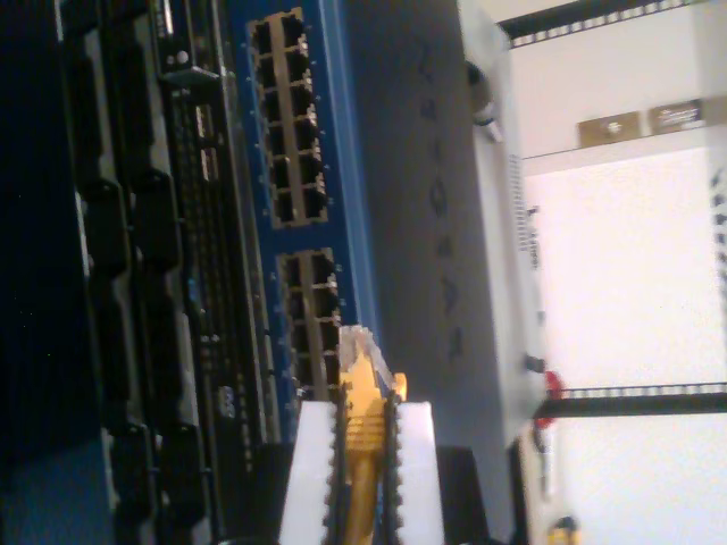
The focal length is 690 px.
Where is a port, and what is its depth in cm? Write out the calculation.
Pixel: (202, 110)
Edges: (202, 104), (206, 139)
Apparent size = √((206 - 202)² + (139 - 104)²) = 35 px
Physical size ≈ 1.4 cm
Distance = focal length × physical size / apparent size = 690 × 1.4 / 35 = 27.6 cm
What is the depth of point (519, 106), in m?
0.874
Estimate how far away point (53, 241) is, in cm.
32.0
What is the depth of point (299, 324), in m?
0.286
